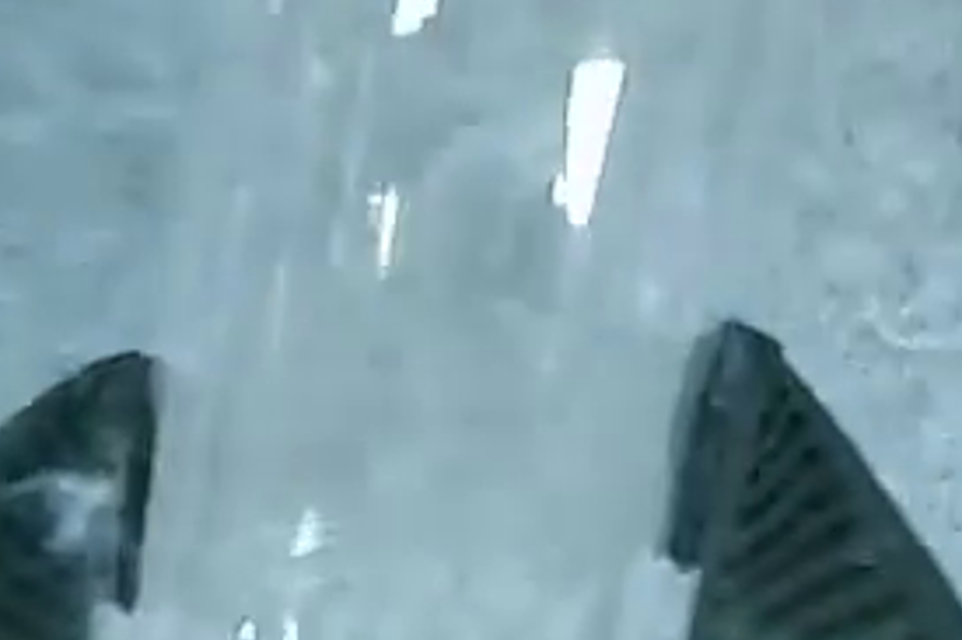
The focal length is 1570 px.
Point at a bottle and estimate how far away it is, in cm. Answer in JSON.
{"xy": [474, 131], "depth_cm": 17.2}
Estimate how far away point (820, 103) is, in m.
0.218
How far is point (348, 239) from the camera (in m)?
0.172
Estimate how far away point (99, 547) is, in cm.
8.6
